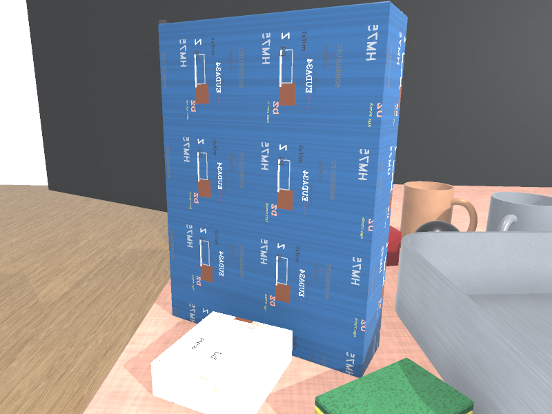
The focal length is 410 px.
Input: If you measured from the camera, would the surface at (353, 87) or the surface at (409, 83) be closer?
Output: The surface at (353, 87).
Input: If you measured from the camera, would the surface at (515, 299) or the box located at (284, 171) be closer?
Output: The box located at (284, 171).
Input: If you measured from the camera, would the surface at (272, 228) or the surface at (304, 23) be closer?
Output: The surface at (304, 23).
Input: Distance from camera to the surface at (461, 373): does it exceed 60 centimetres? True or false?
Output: False.
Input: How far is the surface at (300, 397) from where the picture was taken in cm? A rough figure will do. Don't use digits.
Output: Thirty centimetres.
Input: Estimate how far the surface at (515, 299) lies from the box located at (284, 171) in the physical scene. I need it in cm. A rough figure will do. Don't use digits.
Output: Thirty-two centimetres.
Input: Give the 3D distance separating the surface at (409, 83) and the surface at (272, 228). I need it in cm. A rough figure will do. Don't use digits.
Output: Two hundred fifty-seven centimetres.
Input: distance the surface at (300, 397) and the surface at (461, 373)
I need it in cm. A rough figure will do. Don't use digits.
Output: Twelve centimetres.
